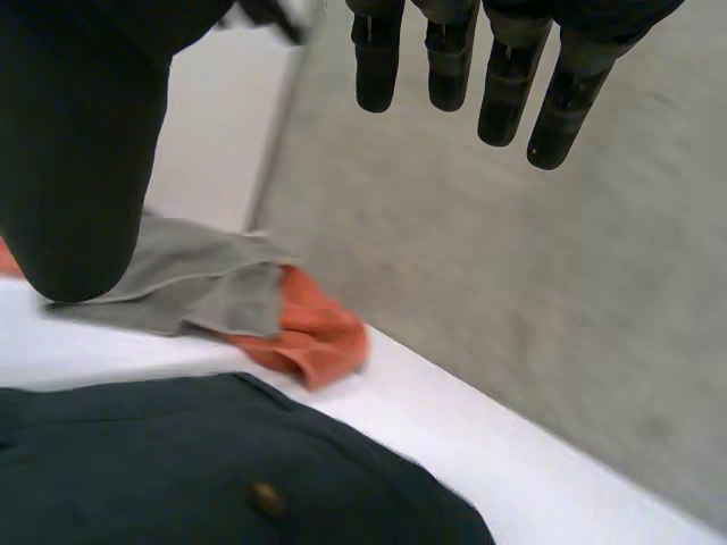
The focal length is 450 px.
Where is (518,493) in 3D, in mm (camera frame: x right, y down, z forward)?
(149, 210, 416)

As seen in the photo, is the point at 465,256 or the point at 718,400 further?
the point at 465,256

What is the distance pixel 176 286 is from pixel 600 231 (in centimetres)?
53.0

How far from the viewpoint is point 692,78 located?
1.638 feet

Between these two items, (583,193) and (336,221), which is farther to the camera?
(336,221)

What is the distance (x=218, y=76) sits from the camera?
793 mm

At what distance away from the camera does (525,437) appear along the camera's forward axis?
0.539 m

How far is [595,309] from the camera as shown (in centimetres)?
55.3

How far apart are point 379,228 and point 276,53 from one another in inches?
16.04

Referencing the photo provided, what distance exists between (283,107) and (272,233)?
257mm

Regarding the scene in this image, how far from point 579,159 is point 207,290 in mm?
503

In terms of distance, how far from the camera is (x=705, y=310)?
0.485 metres

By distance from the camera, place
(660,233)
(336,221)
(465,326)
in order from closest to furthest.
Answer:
(660,233)
(465,326)
(336,221)

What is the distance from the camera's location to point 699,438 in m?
0.485

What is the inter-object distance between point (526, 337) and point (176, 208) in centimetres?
63.7

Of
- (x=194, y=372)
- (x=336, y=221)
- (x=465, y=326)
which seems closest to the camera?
(x=194, y=372)

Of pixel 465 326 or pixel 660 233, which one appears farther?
pixel 465 326

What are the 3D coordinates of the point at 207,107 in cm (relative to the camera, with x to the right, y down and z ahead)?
(-27.2, -29.0, 79.8)

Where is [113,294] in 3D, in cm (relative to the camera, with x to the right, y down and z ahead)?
(-27.9, 2.9, 50.4)

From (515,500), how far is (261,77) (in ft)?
2.618

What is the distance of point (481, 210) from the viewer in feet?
2.134

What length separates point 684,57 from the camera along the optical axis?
0.504 metres

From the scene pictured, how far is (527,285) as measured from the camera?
60.5 cm
